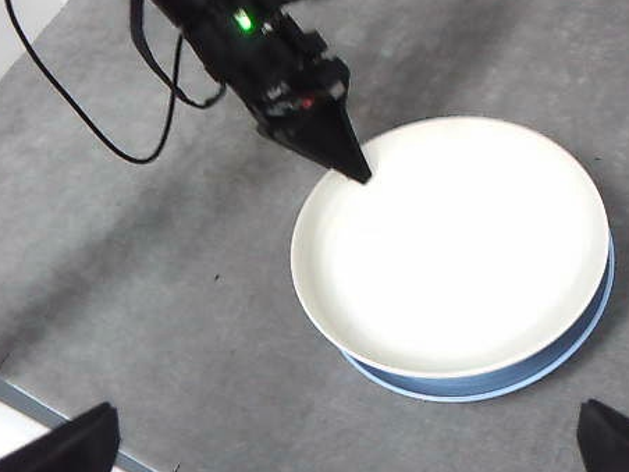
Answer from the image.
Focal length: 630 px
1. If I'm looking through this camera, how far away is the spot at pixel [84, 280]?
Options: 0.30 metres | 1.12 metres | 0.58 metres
0.58 metres
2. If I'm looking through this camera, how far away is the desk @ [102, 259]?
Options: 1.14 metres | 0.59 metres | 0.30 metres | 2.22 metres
0.59 metres
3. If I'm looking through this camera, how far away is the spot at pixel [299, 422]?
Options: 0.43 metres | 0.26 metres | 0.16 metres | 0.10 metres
0.43 metres
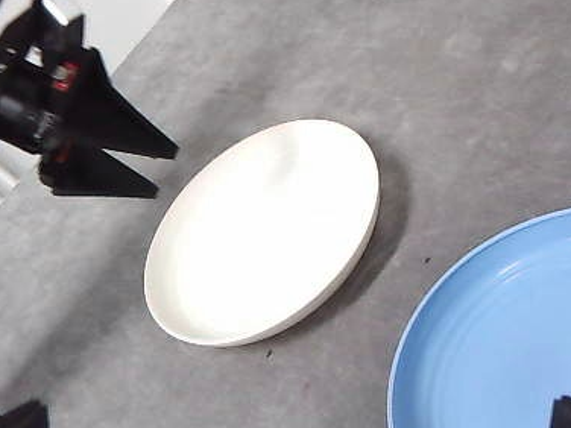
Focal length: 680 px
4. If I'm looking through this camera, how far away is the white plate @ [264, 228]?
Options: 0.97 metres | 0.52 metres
0.52 metres
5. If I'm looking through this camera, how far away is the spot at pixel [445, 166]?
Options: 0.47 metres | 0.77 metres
0.47 metres
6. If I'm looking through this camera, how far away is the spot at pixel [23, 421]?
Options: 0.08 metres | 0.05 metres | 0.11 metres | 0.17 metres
0.11 metres
